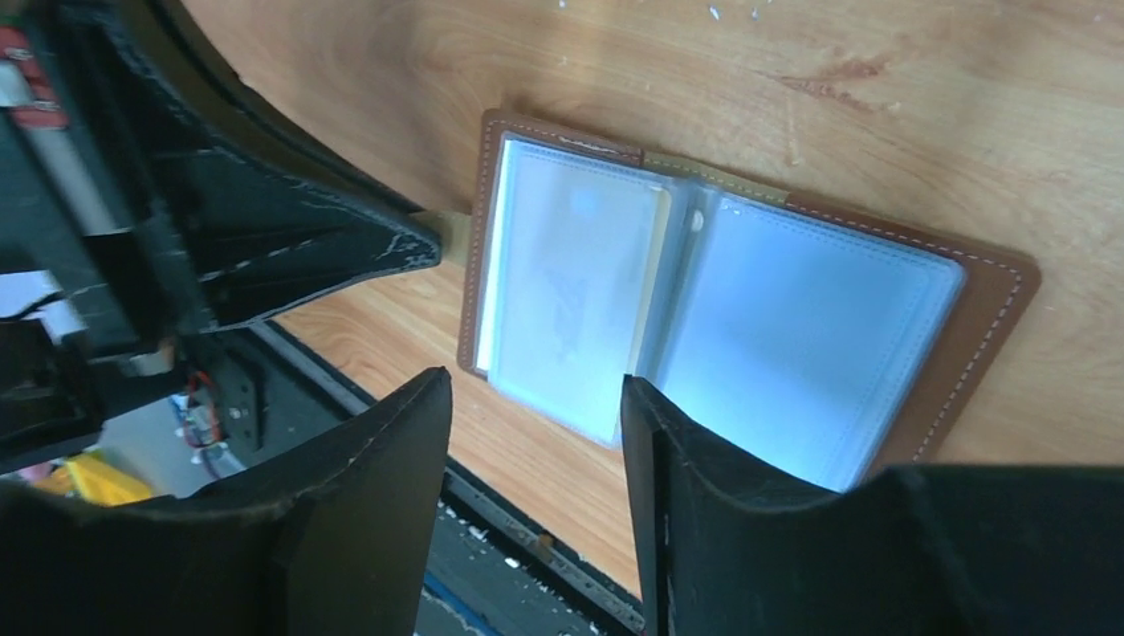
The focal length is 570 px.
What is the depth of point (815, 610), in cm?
4.7
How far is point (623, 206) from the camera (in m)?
0.169
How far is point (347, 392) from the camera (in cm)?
32.6
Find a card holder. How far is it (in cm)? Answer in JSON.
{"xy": [813, 318], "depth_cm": 14.9}
